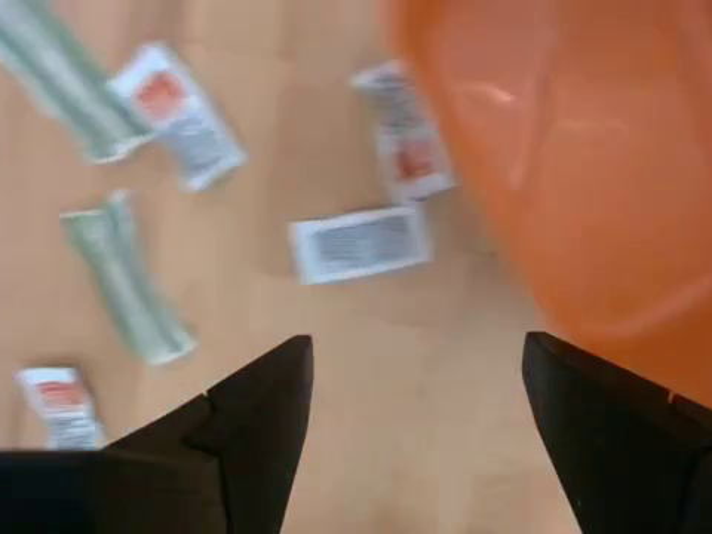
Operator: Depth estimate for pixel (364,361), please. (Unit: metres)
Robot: 0.244m
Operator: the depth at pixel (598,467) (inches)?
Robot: 3.0in
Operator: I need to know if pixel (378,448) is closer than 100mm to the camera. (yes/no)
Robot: no
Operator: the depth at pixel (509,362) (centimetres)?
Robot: 24.1cm
